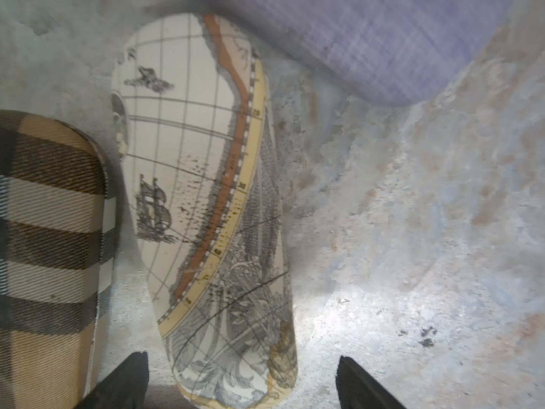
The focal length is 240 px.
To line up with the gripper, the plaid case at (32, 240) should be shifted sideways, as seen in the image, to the right.
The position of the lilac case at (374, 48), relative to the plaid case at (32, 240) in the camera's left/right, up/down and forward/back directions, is 131 mm right, 62 mm up and 16 mm back.
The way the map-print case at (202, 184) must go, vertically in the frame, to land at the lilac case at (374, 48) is up.
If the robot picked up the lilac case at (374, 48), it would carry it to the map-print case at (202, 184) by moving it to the left in the frame.
